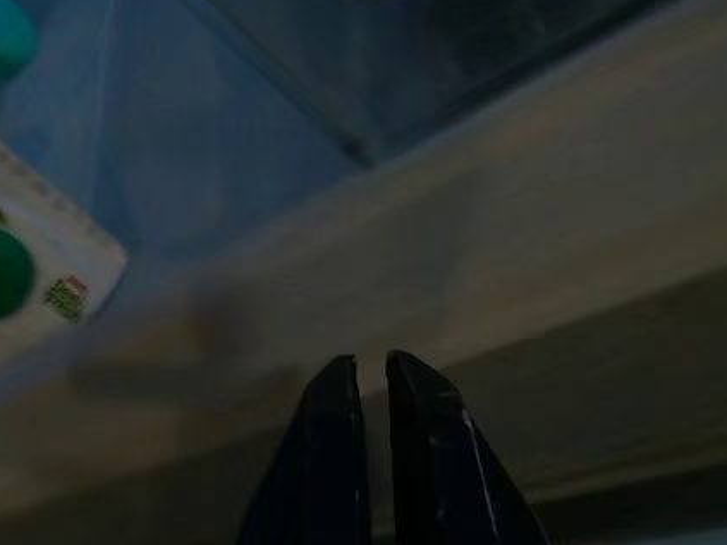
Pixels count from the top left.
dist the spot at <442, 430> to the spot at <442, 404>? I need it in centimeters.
0.5 centimetres
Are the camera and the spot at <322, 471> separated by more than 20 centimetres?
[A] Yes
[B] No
[B]
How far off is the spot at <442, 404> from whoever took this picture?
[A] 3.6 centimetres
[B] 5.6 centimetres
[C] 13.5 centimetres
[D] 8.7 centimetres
[D]
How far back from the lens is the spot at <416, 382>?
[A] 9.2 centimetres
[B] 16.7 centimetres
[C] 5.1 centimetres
[A]
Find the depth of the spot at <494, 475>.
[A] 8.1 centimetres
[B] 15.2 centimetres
[A]
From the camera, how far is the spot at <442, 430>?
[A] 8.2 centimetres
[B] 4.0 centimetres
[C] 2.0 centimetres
[A]
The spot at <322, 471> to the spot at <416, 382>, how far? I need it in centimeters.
1.9 centimetres
